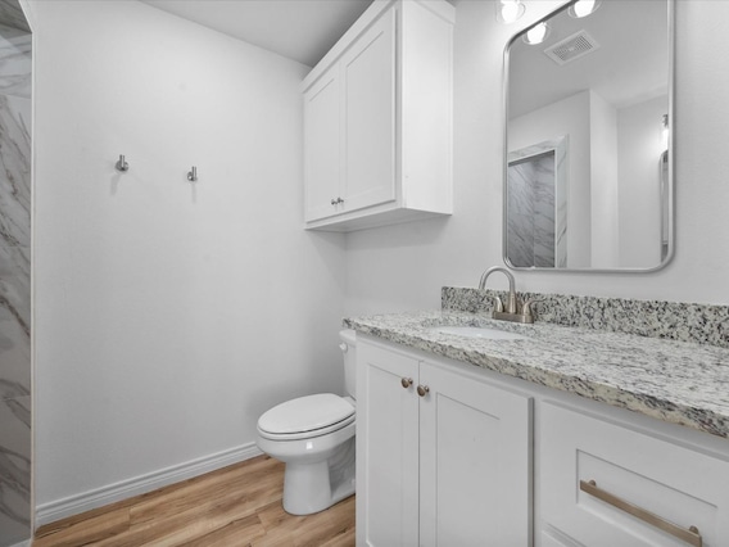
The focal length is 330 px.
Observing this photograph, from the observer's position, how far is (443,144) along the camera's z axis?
5.06 feet

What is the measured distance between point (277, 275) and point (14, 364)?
1.18 meters

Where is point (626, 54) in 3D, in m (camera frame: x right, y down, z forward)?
(0.83, -0.70, 1.05)

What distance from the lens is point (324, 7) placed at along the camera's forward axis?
67.9 inches

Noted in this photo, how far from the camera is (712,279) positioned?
88 cm

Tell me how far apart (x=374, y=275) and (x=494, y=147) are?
1.01 meters

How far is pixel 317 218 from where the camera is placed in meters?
2.03

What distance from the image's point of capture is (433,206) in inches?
59.9

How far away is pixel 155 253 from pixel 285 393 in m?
1.11

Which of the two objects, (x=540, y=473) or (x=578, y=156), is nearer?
(x=540, y=473)

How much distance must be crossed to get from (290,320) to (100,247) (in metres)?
1.04

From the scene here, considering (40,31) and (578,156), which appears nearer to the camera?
(578,156)

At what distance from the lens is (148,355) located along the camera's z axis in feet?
5.65

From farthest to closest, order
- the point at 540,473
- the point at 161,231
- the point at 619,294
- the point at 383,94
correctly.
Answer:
the point at 161,231 → the point at 383,94 → the point at 619,294 → the point at 540,473

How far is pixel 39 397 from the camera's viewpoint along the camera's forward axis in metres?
1.48

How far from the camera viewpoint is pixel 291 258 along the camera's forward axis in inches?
84.6

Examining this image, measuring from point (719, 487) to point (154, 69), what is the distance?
7.96 feet

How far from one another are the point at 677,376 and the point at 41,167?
2252 mm

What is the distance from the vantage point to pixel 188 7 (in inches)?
67.9

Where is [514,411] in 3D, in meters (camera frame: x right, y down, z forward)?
(0.32, 0.30, 0.71)

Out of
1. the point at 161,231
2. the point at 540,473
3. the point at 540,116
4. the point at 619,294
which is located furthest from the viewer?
the point at 161,231

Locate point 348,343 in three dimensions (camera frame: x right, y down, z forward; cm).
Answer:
(-9, 37, 179)

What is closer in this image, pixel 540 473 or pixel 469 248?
pixel 540 473
